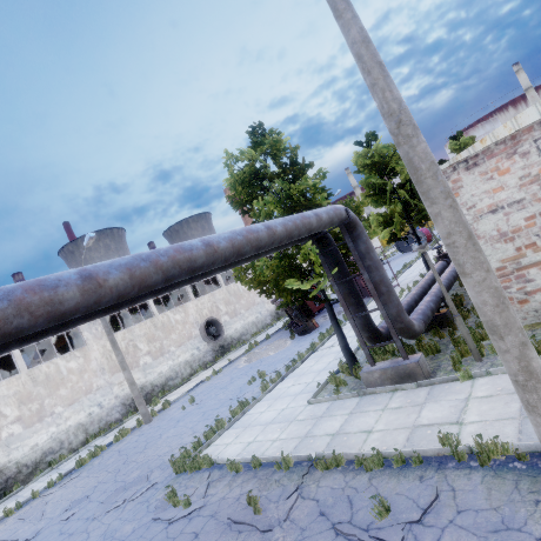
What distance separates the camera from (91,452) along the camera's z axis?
17438 millimetres

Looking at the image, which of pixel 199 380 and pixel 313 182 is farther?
pixel 199 380

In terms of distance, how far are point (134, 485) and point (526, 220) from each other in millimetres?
14053

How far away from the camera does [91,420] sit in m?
21.5

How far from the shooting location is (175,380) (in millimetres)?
26975

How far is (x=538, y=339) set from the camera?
33.7ft

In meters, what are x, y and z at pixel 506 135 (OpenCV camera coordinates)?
(6.01, -3.47, 10.49)

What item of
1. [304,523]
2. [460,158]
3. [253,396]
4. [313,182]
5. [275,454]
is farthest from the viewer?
[253,396]

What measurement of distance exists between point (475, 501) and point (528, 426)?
2.03 m

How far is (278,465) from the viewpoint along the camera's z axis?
9.04 m

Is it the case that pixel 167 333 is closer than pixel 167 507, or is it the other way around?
pixel 167 507

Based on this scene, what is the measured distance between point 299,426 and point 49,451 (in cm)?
1626

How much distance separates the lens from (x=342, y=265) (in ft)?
39.1

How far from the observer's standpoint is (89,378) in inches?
880

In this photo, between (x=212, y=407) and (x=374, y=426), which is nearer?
(x=374, y=426)

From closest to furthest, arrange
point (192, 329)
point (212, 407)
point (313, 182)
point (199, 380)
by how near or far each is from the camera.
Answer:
point (313, 182) < point (212, 407) < point (199, 380) < point (192, 329)

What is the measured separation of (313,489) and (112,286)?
6.01 m

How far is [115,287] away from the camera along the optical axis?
4600mm

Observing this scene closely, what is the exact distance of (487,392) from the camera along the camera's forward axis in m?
8.73

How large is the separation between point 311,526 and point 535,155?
10.3 meters

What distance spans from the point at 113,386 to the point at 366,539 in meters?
21.3

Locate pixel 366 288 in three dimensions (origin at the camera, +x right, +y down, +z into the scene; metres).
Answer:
(6.64, 1.34, 27.64)

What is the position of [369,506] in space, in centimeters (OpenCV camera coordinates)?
(165, 401, 655)
